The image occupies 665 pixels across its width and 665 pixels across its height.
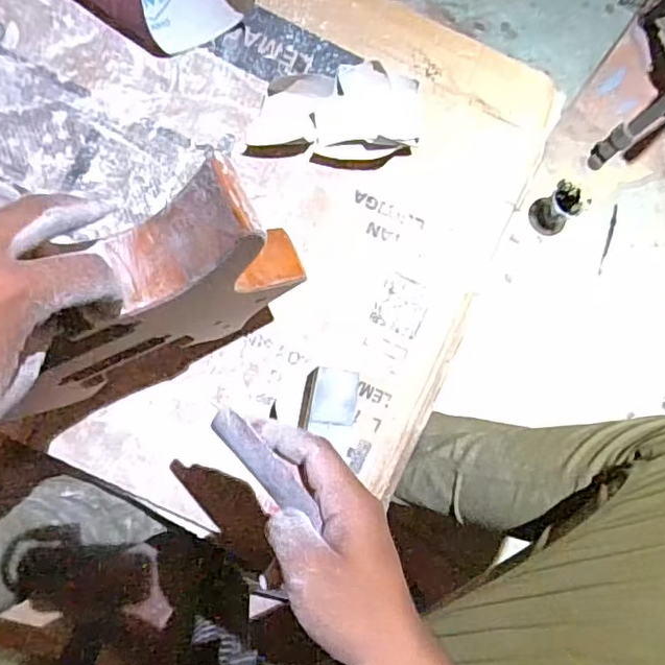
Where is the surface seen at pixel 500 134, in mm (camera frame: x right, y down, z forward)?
(163, -191, 590)

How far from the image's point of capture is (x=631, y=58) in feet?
3.713

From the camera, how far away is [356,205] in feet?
1.924

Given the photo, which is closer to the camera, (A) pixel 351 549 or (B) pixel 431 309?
(A) pixel 351 549

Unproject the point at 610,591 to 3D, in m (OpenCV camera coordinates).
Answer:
(0.197, 0.184, 0.408)

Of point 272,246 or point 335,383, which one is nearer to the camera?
point 272,246

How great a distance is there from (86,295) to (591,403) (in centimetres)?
97.4

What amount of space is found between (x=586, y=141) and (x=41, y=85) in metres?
0.885

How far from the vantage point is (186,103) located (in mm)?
590

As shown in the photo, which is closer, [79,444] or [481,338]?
[79,444]

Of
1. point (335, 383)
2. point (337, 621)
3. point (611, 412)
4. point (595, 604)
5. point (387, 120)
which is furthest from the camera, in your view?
point (611, 412)

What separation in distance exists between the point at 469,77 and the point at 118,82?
336 mm

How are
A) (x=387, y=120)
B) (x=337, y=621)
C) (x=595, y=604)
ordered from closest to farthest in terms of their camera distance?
1. (x=337, y=621)
2. (x=595, y=604)
3. (x=387, y=120)

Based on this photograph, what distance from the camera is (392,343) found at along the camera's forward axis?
56.9 centimetres

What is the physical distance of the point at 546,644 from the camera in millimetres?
404

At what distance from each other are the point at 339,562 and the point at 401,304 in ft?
1.031

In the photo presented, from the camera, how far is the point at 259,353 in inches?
22.28

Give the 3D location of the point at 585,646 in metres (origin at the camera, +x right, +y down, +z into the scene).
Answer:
(0.174, 0.217, 0.395)

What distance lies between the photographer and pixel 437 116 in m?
0.589

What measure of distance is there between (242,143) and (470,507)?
412mm

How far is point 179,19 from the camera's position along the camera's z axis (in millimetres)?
591

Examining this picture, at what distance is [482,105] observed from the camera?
59.5 cm

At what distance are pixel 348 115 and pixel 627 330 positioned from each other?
0.733m
